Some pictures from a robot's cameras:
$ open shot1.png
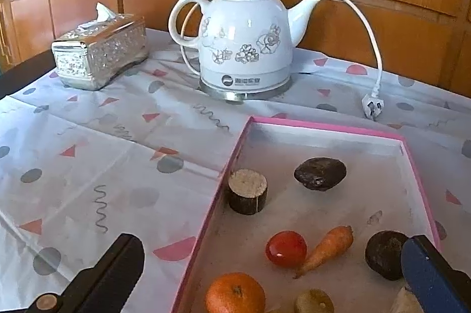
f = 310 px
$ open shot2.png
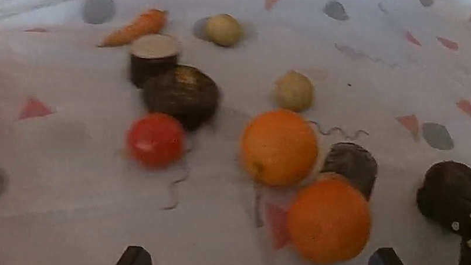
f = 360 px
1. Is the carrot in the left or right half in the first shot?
right
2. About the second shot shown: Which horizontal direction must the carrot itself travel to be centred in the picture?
right
